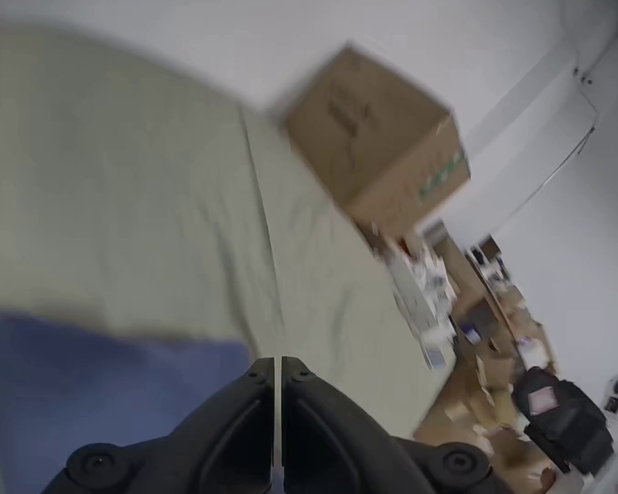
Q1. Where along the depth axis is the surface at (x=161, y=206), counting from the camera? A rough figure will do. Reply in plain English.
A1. The surface at (x=161, y=206) sits about 29 cm away.

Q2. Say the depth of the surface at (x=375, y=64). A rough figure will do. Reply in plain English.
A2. Somewhere near 87 cm.

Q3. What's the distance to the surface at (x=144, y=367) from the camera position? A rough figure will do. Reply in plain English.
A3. Close to 17 cm.

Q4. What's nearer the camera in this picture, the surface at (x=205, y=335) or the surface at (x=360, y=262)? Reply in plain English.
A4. The surface at (x=205, y=335).

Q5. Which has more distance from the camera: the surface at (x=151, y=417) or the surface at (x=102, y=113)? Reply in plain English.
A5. The surface at (x=102, y=113) is further.

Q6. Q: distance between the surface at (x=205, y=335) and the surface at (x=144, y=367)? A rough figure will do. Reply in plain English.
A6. My estimate is 8 cm.

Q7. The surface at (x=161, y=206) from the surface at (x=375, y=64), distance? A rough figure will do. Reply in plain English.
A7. That's roughly 103 cm.

